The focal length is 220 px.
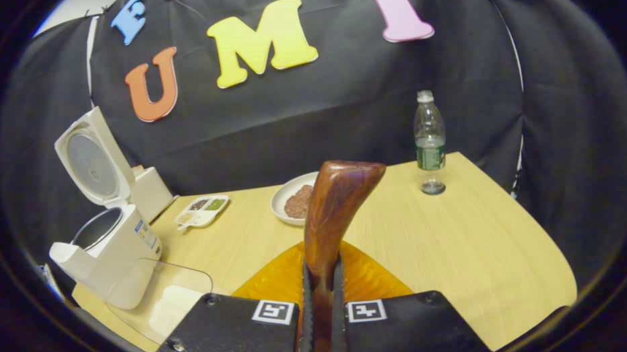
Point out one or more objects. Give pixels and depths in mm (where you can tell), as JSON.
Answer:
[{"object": "clear container", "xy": [169, 305]}, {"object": "wooden spoon", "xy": [334, 215], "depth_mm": 94}]

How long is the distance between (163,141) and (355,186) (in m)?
0.891

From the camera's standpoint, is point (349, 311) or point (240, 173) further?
point (240, 173)

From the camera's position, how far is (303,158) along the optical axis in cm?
71.8

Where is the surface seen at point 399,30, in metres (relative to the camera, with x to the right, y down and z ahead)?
(0.263, -0.500, 0.481)

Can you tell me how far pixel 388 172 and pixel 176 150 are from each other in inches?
30.10

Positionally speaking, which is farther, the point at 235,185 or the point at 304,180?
the point at 235,185

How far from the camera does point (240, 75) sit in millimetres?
609

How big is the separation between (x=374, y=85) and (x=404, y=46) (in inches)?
7.25

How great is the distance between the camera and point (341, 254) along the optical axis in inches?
4.66

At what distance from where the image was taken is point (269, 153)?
0.715 meters

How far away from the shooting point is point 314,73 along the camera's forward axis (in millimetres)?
591

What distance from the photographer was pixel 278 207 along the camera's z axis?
50.2cm

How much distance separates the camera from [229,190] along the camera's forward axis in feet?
2.592

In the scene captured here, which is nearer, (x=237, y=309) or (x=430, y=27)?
(x=237, y=309)

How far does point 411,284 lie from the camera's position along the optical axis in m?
0.244

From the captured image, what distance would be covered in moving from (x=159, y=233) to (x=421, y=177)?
73.2 centimetres

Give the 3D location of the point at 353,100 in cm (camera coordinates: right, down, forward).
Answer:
(12.1, -26.0, 61.7)
